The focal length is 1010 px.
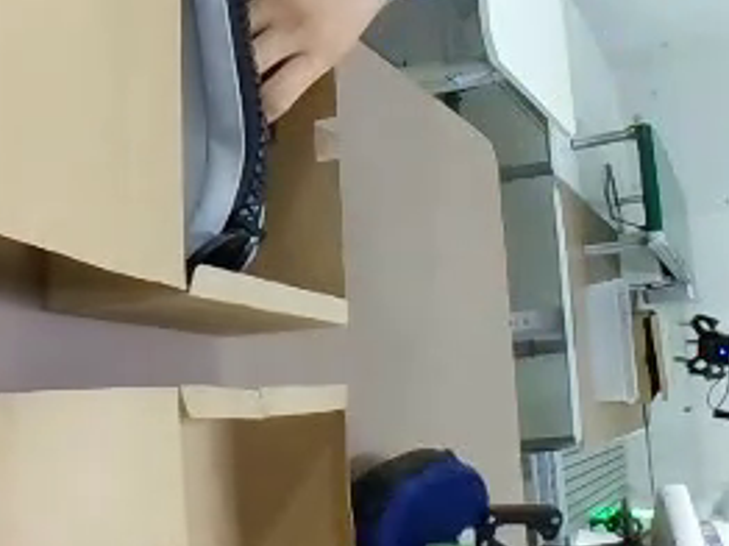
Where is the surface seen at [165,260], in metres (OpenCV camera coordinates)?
(-0.088, -0.006, 0.439)

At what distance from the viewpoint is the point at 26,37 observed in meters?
0.341

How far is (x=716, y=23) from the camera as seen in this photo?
136.28 inches

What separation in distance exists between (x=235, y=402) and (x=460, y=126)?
733 millimetres

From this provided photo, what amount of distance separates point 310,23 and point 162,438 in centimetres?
26.4

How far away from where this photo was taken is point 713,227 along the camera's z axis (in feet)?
11.658

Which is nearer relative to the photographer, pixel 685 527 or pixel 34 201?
pixel 34 201

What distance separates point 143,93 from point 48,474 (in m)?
0.170

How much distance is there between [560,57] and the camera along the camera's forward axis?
187.3cm

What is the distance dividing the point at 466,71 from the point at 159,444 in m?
1.289

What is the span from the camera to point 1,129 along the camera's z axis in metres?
0.320

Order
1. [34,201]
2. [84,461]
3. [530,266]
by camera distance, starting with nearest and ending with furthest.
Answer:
[34,201] → [84,461] → [530,266]

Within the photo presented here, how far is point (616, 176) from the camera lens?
2425mm

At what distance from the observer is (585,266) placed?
7.251 ft

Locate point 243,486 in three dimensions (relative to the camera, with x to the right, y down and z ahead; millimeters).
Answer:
(-78, 136, 635)

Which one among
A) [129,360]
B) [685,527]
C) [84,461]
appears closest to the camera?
[84,461]

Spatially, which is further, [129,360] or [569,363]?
[569,363]

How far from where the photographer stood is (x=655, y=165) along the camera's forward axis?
216.2 cm

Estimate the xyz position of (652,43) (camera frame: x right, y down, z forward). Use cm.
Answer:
(107.7, -87.3, 363.8)

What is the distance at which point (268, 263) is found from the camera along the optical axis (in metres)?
0.647

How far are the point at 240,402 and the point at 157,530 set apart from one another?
0.089 metres

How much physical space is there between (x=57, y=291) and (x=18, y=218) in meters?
0.172
